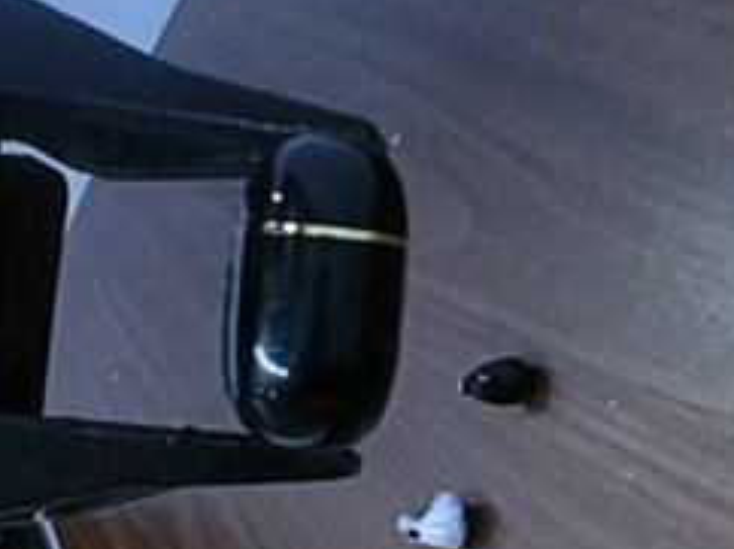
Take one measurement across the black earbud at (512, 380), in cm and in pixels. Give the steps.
Physical size ~ 2.6 cm
Endpoints: (462, 380), (547, 380)
Size in the image = 547 - 462 = 85 px
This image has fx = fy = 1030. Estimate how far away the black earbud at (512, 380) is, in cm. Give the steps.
Depth = focal length * physical size / size in the image = 1030 * 2.6 / 85 = 31.5 cm
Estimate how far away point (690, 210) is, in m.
0.29
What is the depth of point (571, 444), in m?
0.28
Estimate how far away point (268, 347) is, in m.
0.13
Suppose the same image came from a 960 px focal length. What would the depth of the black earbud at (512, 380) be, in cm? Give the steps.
Depth = focal length * physical size / size in the image = 960 * 2.6 / 85 = 29.4 cm
